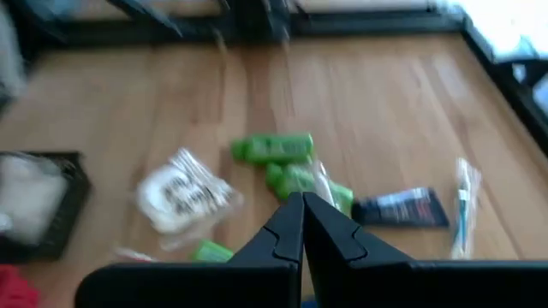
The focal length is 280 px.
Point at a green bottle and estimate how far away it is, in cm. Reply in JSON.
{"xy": [263, 149], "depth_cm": 32.0}
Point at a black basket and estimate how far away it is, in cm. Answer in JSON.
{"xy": [18, 252], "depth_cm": 23.7}
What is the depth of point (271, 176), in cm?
30.7
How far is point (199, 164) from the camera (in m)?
0.318
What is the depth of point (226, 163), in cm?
34.0
